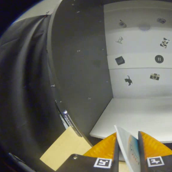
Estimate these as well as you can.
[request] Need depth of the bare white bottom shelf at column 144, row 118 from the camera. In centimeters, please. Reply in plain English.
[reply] The depth of the bare white bottom shelf at column 144, row 118 is 25.8 cm.
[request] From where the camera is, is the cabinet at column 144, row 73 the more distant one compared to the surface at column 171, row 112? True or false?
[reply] True.
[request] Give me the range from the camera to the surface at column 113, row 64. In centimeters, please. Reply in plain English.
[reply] The z-distance from the camera to the surface at column 113, row 64 is 42.9 cm.
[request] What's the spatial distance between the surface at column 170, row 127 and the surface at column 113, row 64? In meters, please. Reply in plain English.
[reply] The distance of the surface at column 170, row 127 from the surface at column 113, row 64 is about 0.378 m.
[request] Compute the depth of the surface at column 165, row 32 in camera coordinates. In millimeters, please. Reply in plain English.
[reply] The camera is separated from the surface at column 165, row 32 by 251 mm.
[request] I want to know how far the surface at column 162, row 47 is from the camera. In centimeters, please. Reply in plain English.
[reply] The depth of the surface at column 162, row 47 is 28.5 cm.
